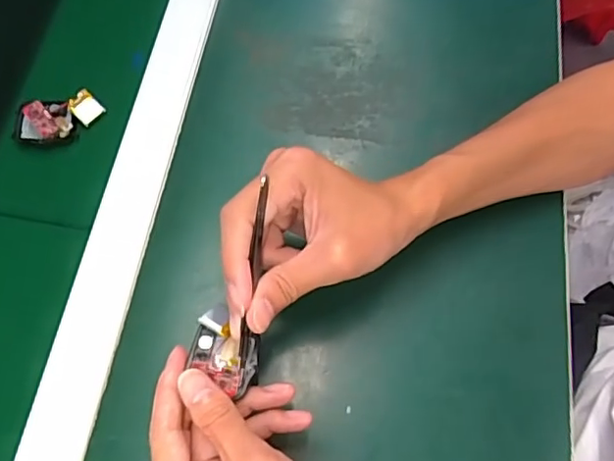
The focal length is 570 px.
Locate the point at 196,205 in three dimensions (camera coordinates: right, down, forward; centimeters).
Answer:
(-8.1, -1.8, 42.2)

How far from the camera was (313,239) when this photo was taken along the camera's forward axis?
12.75 inches

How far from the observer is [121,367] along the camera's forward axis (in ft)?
1.225

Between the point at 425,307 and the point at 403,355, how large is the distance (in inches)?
1.53

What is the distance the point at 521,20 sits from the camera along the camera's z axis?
1.592 ft

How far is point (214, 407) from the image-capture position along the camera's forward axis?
30.3 cm

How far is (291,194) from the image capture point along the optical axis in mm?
310

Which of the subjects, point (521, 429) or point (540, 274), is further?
point (540, 274)

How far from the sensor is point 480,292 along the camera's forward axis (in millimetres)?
401

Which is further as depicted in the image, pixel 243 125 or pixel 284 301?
pixel 243 125

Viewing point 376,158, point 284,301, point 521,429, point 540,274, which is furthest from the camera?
point 376,158

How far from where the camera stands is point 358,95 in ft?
1.517

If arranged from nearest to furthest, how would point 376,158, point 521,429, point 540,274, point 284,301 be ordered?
point 284,301 < point 521,429 < point 540,274 < point 376,158

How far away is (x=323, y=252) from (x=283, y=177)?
0.151ft

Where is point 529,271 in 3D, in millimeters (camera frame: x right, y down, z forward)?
(156, 29, 402)

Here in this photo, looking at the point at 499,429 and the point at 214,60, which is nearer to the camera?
the point at 499,429

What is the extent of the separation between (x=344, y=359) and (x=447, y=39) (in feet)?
0.923

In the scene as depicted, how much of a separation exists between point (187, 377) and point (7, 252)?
189mm

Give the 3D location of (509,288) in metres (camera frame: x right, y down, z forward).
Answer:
(0.141, 0.040, 0.398)

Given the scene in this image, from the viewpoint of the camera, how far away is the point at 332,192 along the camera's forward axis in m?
0.317

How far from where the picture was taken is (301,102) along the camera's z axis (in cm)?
45.9

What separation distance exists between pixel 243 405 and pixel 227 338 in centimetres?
4.0

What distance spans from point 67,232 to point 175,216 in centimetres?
7.8
